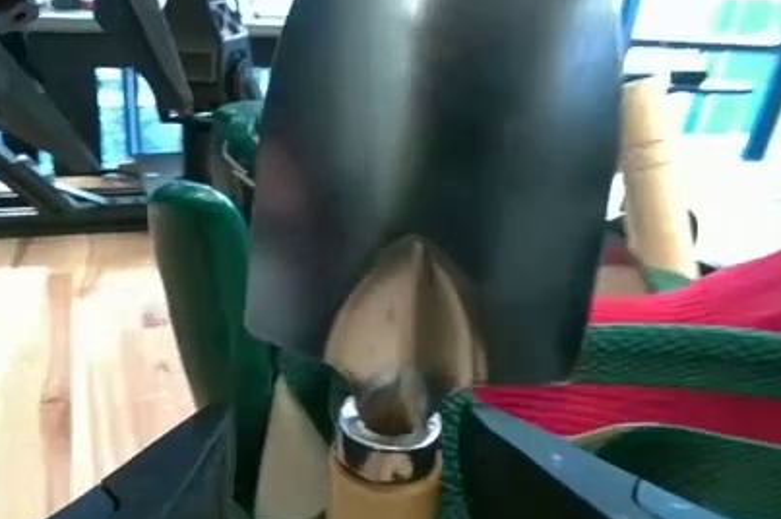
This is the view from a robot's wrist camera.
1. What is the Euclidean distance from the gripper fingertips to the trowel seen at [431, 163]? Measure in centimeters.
4.9 centimeters.
